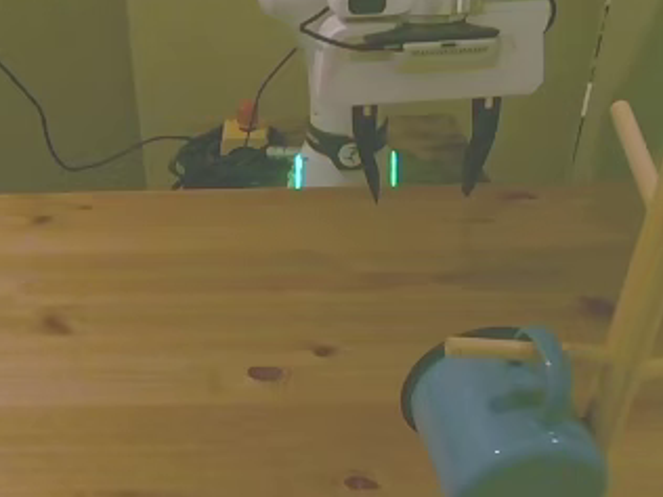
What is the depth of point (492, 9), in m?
0.686
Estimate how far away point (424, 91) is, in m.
0.714
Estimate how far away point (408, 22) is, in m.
0.687
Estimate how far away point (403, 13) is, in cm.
66.5
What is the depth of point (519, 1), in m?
0.693
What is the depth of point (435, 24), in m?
0.676
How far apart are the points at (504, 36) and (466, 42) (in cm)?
3.2
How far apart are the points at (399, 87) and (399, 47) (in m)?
0.034
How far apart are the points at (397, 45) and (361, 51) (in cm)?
3.0
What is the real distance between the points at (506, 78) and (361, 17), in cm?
14.2
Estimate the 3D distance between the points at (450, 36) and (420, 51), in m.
0.027
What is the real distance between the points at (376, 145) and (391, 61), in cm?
7.9
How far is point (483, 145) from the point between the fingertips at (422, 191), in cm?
7.0
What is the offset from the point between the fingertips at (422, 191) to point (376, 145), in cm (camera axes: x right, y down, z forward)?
-5.0, -4.0, -3.2
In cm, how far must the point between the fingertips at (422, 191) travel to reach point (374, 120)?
9.2
